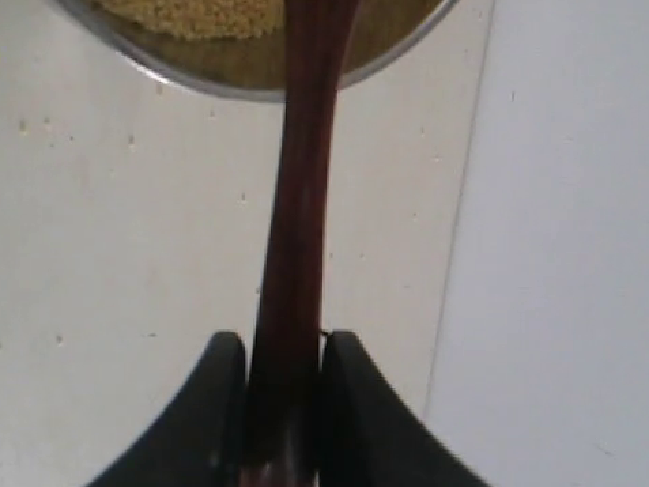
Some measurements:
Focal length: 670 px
<question>How far away from the viewer does point (25, 471) sit?</question>
<answer>22.5 cm</answer>
<question>what's the real distance the wooden spoon seen at (304, 177) to point (165, 212)</question>
<answer>12.2 cm</answer>
<question>For this image, is the wooden spoon seen at (304, 177) less than 4 cm away from the camera?</question>
<answer>No</answer>
